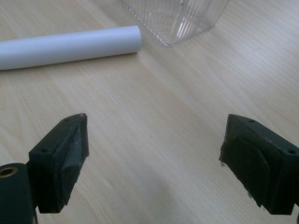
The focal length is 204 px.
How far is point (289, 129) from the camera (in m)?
0.190
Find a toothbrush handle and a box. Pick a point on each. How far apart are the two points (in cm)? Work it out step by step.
Toothbrush handle: pixel (55, 48), depth ≈ 17.8 cm
Box: pixel (175, 19), depth ≈ 19.0 cm
Offset across the image ≈ 11.2 cm
Depth offset = 19.0 − 17.8 = 1.2 cm
Straight-line distance = √(offset across the image² + depth offset²) = √(11.2² + 1.2²) = 11.3 cm
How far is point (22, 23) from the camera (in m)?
0.216
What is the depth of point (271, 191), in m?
0.070
